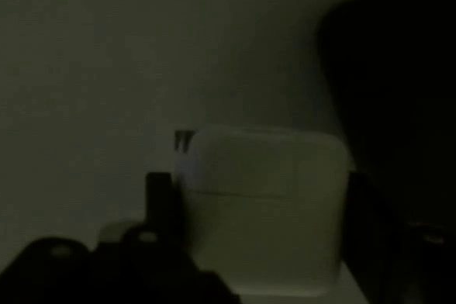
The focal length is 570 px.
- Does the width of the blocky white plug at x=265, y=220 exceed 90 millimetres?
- no
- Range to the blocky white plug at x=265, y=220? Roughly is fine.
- 15 centimetres
